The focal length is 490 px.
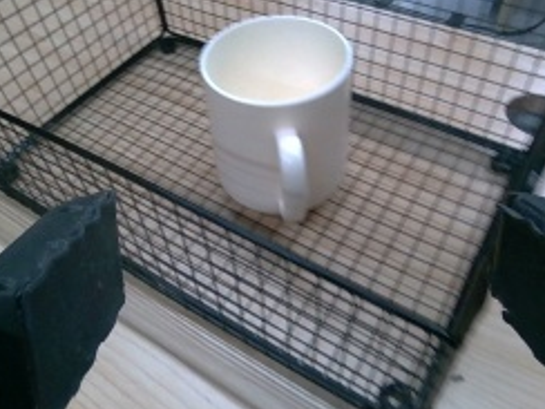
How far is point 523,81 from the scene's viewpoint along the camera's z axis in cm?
37.5

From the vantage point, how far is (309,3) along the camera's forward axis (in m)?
0.471

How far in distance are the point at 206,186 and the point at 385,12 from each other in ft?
0.872

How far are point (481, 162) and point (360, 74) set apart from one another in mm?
109

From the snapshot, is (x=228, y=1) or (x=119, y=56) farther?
(x=228, y=1)

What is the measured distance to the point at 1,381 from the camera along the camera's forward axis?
6.5cm

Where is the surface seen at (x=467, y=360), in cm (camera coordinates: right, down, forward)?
(9.8, 7.8, 24.8)

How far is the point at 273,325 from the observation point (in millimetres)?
254

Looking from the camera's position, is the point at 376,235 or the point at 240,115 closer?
the point at 240,115

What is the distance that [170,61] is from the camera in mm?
419

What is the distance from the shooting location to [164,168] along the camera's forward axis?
1.111ft

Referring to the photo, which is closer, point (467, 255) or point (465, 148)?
point (467, 255)

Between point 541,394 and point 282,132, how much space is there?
0.177m

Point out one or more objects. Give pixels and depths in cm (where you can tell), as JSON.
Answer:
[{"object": "small dark disc", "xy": [532, 112]}, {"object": "white mug", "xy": [275, 110], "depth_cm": 23.1}, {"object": "black wire basket", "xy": [5, 54]}]

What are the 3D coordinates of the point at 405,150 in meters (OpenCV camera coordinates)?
(0.092, -0.038, 0.338)

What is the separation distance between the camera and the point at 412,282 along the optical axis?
27.4 centimetres

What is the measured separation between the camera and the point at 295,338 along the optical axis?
258mm

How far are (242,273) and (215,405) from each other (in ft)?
0.243
